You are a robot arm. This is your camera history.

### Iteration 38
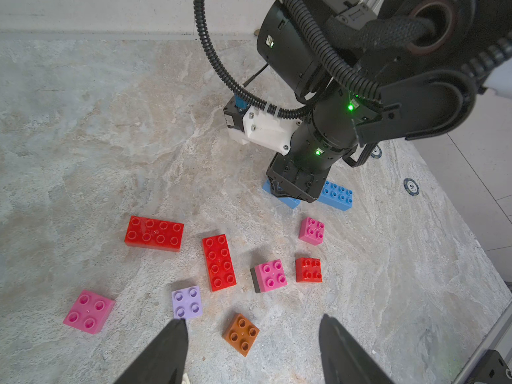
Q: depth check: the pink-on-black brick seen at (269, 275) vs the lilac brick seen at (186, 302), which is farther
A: pink-on-black brick

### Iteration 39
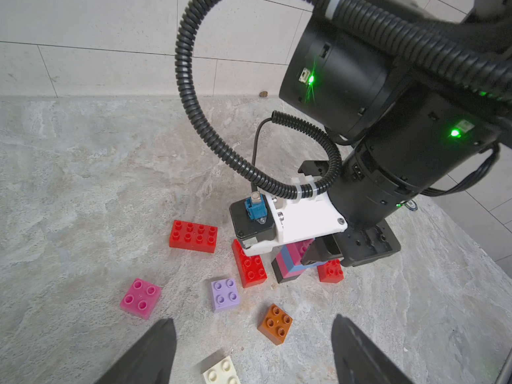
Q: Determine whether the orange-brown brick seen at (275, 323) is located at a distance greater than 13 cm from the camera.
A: yes
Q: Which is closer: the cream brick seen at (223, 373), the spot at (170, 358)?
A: spot at (170, 358)
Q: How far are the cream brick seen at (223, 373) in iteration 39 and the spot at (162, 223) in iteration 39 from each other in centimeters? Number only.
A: 19.2
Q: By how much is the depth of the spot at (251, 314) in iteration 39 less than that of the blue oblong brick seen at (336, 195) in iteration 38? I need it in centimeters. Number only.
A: 9.5

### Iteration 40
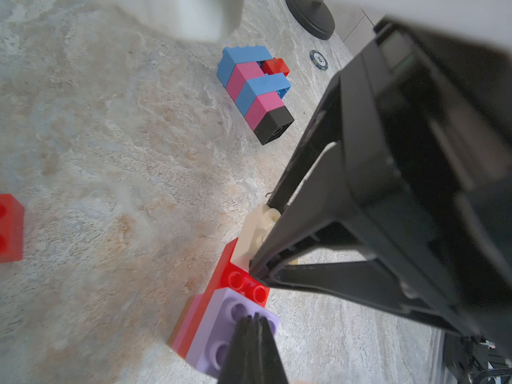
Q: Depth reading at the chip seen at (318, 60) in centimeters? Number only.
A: 42.3

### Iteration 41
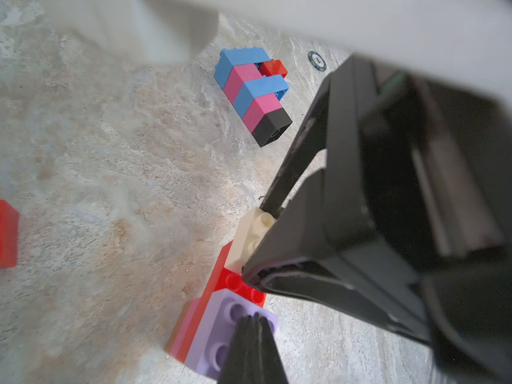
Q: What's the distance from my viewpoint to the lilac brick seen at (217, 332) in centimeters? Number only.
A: 9.5
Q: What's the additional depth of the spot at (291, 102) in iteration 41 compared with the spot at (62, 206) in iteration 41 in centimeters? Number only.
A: 16.7
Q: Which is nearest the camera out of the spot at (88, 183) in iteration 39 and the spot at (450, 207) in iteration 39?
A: spot at (88, 183) in iteration 39
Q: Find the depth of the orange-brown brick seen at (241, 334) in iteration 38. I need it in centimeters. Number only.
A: 25.1
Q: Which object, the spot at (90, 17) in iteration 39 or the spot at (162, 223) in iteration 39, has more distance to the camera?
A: spot at (90, 17) in iteration 39
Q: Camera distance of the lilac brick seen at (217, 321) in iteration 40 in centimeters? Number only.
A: 9.8
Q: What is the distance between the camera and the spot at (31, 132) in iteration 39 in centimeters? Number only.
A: 34.3
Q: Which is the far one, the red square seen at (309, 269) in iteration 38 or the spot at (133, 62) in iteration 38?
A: spot at (133, 62) in iteration 38
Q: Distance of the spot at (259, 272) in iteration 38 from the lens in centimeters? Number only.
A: 28.5
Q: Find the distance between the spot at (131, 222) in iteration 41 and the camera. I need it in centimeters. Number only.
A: 16.9
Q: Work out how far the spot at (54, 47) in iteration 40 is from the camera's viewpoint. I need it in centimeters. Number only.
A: 18.9
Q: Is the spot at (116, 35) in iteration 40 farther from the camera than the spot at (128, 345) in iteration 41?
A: yes
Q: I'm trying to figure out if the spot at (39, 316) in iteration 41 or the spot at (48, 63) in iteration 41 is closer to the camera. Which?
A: spot at (39, 316) in iteration 41
